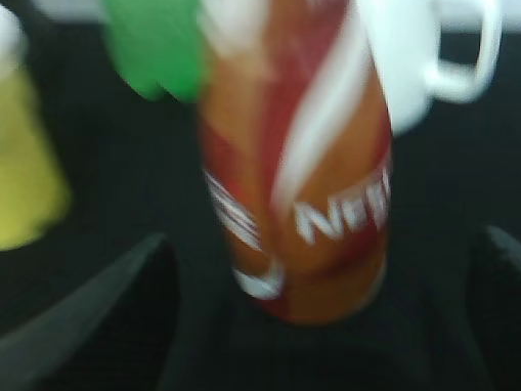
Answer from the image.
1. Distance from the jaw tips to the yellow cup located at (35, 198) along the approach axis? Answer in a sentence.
To be level with the yellow cup located at (35, 198), the gripper must still advance 0.071 m.
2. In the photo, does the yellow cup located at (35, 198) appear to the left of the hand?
yes
